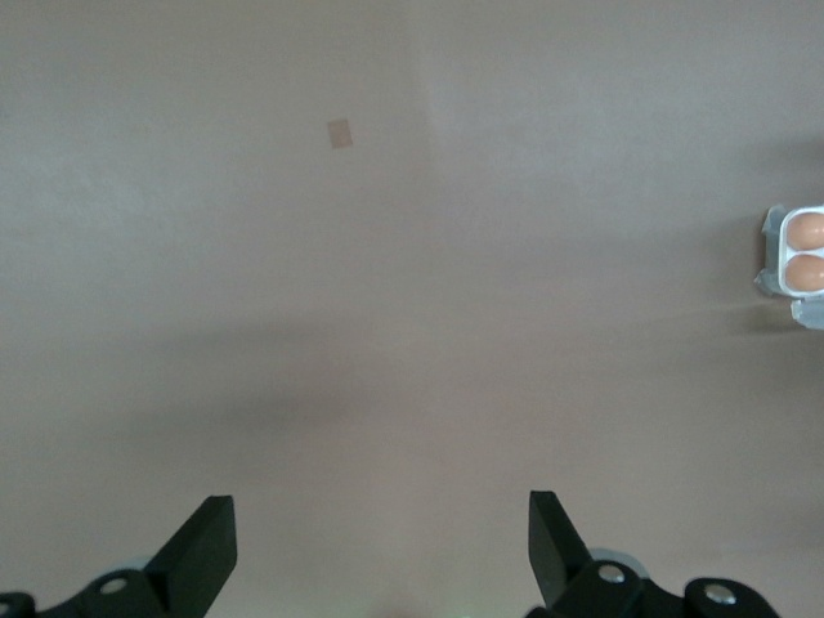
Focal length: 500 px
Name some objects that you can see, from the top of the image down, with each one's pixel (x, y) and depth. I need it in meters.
beige square sticker: [340, 135], 0.556 m
clear plastic egg carton: [795, 240], 0.539 m

